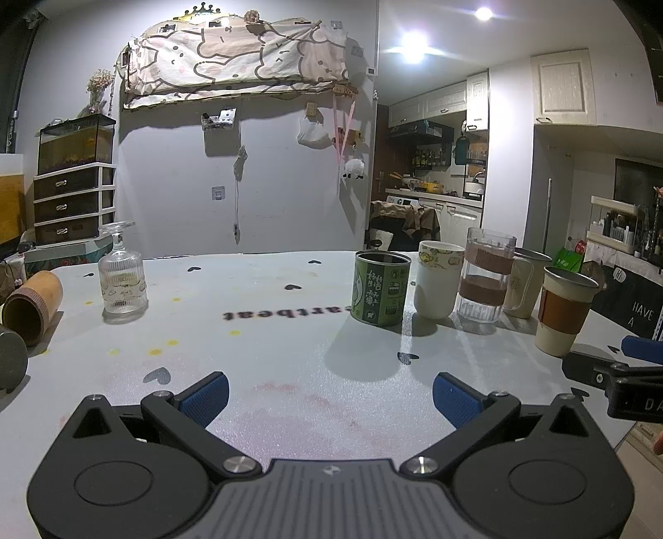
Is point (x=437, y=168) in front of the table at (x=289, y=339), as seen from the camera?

no

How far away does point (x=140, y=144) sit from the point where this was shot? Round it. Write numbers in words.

ninety-seven centimetres

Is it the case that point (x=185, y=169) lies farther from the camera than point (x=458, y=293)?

yes

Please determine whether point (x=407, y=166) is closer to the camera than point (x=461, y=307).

no

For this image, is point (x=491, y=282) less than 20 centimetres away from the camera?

no

